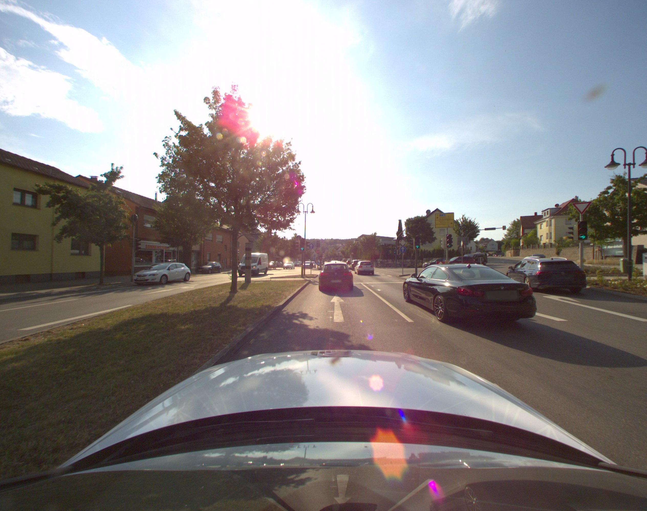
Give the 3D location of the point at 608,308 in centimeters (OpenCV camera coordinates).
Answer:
(813, 150, 692)

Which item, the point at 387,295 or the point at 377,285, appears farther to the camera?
the point at 377,285

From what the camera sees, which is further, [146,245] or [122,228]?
[146,245]

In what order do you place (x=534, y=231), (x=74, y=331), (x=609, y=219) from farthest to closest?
(x=534, y=231), (x=609, y=219), (x=74, y=331)

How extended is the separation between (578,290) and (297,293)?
1160 cm

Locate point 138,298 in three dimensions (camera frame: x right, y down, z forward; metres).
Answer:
(-7.80, 1.80, 10.59)

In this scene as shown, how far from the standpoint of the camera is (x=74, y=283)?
56.0 ft

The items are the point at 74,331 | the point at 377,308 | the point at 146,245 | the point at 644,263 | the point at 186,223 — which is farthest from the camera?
the point at 146,245

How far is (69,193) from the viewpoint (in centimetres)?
1487

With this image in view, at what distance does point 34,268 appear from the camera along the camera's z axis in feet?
54.1

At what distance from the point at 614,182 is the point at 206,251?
145 feet

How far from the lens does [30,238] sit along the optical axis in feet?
57.8

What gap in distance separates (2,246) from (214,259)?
26.1 meters

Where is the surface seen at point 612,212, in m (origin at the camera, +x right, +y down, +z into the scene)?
(19.53, -2.89, 16.39)

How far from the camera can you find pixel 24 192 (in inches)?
631

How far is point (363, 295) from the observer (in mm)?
10448

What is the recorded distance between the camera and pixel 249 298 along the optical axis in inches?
370

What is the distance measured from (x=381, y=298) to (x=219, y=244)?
38749 mm

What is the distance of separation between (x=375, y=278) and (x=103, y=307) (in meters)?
17.0

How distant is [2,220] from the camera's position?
1484 cm

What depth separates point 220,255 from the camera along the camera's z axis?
4316 cm

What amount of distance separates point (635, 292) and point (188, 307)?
15347 millimetres
